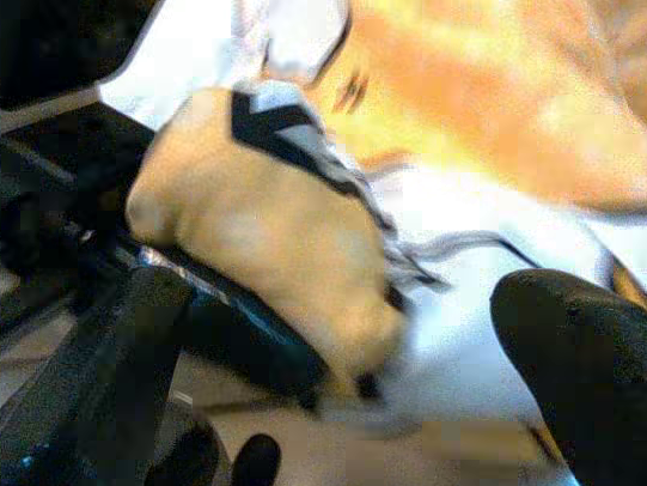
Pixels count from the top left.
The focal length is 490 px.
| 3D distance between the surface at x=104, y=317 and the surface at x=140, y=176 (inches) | 1.7 |
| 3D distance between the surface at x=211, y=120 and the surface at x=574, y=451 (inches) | 3.9 |
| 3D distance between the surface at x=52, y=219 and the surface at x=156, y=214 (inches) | 1.5 |
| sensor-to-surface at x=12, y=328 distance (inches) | 5.0 |
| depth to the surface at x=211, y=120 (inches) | 4.6 |
